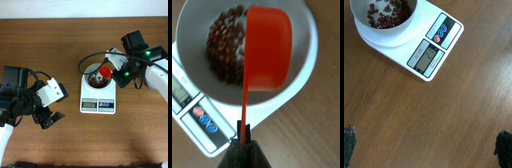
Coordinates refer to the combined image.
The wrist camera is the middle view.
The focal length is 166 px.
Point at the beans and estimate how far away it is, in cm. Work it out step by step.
Location: (225, 51)
Opposite edges: (223, 81), (227, 10)
Span in pixels = √((227 - 223)² + (81 - 10)²) = 71 px
Physical span ≈ 7.7 cm
Distance from the camera = focal length · physical span / span in pixels = 166 · 7.7 / 71 = 18.0 cm
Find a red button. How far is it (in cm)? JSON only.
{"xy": [198, 112], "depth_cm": 22.7}
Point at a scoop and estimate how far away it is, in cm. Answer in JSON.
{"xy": [267, 49], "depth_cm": 9.9}
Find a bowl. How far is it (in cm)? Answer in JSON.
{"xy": [187, 26], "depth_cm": 15.7}
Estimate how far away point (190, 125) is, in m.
0.234
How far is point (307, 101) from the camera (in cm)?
22.7
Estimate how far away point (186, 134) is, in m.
0.253
